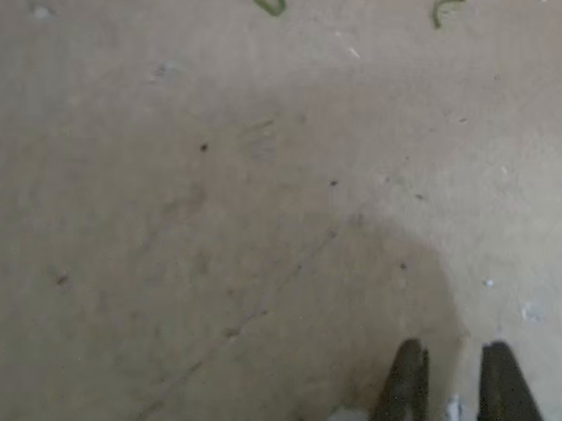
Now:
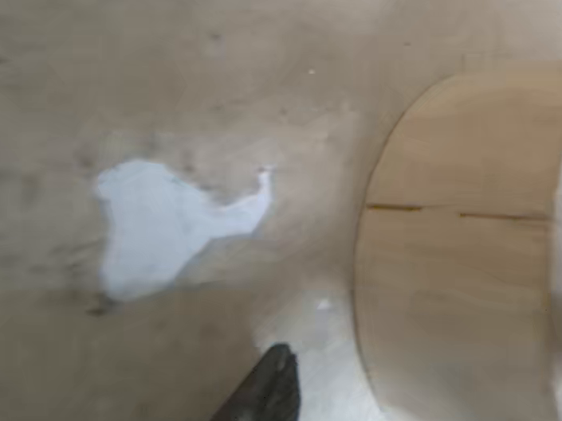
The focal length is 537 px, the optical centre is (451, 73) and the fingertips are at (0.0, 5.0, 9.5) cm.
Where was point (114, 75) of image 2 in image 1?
[321, 325]
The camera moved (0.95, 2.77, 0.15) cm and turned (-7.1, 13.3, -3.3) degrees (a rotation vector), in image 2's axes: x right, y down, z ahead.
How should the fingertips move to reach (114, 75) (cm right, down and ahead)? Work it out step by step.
Match in image 1: (321, 325)
Lens distortion: small
Without the rotation = (321, 325) rotated by (7.1, -13.3, 3.3) degrees = (175, 254)
Shift in y = 254 − 75 = 179 px
Pixels from centre = 254 − 73 = 181 px
Depth = (focal length × move down − pixels from centre × move ahead) ÷ shift = (537 × 2.77 − 181 × 0.15) ÷ 179 = (1487.49 − 27.15) ÷ 179 = 1460.34 ÷ 179 = 8.2 cm
Right of the camera = (x − centre x) × depth ÷ focal length = (114 − 451) × 8.2 ÷ 537 = -5.1 cm
Down from the camera = (y − centre y) × depth ÷ focal length = (75 − 73) × 8.2 ÷ 537 = 0.0 cm
Offset = (right, down, depth) − fingertips = (-5.1, 0.0, 8.2) − (0.0, 5.0, 9.5) = (-5.1, -5.0, -1.3) cm
Between the fingers? no
